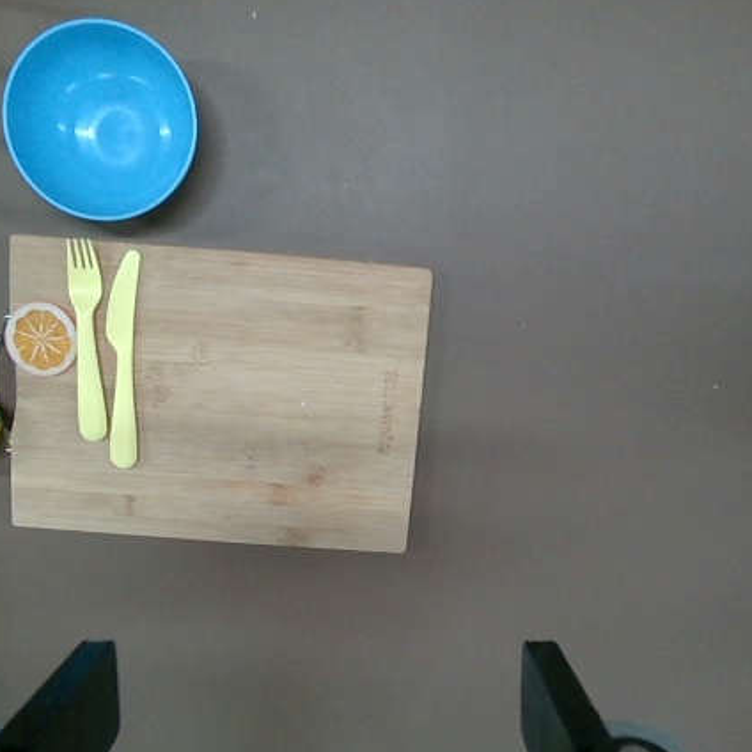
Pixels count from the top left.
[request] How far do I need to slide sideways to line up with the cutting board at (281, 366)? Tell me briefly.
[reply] Estimate: 57 millimeters to the left.
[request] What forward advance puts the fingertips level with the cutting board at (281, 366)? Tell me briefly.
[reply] Around 392 millimeters to go.
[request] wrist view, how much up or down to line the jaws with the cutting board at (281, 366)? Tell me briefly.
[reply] 52 millimeters up.
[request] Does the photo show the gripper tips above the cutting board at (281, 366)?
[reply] No.
